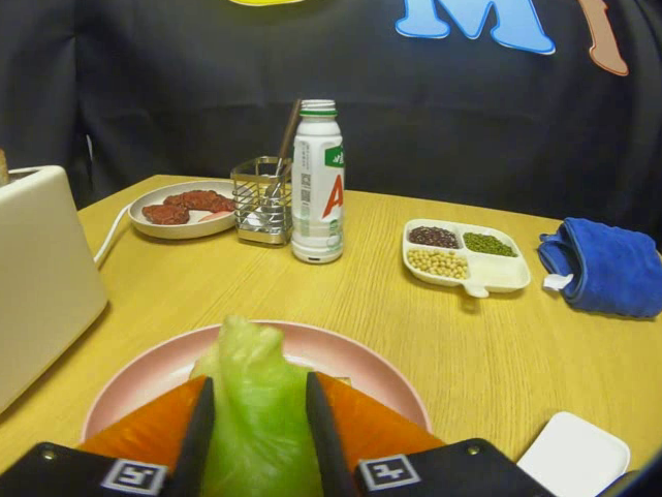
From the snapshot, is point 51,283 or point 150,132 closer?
point 51,283

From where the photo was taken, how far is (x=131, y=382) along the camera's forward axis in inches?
7.18

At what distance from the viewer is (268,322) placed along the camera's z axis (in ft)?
0.823

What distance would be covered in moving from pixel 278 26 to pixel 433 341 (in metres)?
0.709

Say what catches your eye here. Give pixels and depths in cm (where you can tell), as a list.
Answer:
- pale green lettuce leaf (252, 439): 10.8 cm
- pink plate (386, 372): 21.5 cm
- folded blue cloth (608, 269)
- white bottle (317, 186): 35.2 cm
- wire utensil holder (262, 202)
- empty white tray (572, 458)

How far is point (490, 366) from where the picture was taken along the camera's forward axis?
251mm

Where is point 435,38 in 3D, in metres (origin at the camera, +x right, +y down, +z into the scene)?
(0.240, -0.474, 0.534)

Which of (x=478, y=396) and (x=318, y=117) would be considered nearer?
(x=478, y=396)

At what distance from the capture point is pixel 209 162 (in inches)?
29.12

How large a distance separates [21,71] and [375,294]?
3.223 ft

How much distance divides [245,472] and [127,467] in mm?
54

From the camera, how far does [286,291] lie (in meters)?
0.350

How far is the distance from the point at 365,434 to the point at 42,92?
1.023 metres

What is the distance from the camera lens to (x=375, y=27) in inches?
21.35

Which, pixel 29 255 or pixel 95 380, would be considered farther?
pixel 95 380

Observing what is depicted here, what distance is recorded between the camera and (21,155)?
549mm

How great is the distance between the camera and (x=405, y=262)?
0.376 meters

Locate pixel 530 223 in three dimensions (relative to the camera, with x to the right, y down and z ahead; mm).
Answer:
(354, -47, 517)
